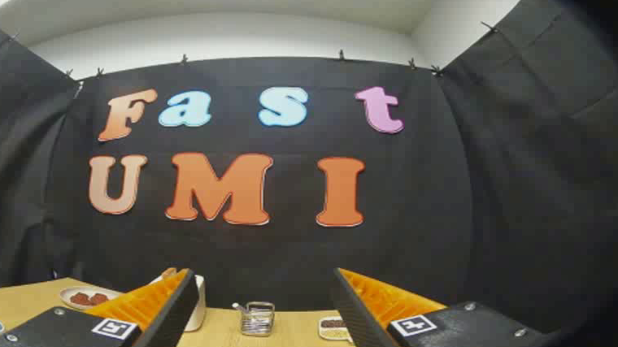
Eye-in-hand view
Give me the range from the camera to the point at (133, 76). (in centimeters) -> 94.0 centimeters
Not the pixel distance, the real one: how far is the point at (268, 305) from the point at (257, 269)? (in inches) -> 7.3 inches
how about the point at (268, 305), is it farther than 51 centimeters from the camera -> Yep
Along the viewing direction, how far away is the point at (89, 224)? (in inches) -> 30.4 inches
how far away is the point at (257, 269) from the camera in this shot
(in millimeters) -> 840 millimeters
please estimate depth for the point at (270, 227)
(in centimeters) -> 87.7 centimeters
